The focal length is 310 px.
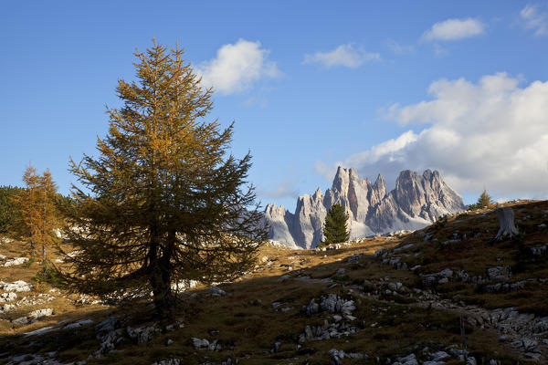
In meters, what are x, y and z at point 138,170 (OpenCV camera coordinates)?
(-6.84, -0.62, 15.69)

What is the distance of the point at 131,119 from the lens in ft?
55.7

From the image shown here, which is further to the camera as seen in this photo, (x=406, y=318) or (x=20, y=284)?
(x=20, y=284)

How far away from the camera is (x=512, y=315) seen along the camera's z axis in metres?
11.1

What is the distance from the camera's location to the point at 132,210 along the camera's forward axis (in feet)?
49.1

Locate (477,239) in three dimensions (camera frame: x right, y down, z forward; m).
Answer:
(15.45, 4.34, 23.64)

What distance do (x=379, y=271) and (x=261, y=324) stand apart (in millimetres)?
11877

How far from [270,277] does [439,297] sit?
1882cm

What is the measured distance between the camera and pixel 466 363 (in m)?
7.72

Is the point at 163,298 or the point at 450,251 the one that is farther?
the point at 450,251

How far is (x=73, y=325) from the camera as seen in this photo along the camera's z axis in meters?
19.7

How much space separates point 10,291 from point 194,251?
2689 centimetres

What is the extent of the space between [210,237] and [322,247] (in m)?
38.1

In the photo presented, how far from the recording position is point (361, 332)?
12445 millimetres

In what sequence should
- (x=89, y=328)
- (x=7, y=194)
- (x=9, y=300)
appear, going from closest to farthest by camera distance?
1. (x=89, y=328)
2. (x=9, y=300)
3. (x=7, y=194)

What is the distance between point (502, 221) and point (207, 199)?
20.8 meters

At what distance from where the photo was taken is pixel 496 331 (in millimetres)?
10375

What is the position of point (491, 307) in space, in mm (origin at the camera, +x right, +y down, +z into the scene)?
(8691, 5011, 12406)

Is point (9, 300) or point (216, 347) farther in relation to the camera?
point (9, 300)

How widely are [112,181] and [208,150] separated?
201 inches

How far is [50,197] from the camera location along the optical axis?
15906mm

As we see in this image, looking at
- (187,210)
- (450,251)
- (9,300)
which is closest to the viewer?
(187,210)

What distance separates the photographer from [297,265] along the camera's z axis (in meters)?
36.9
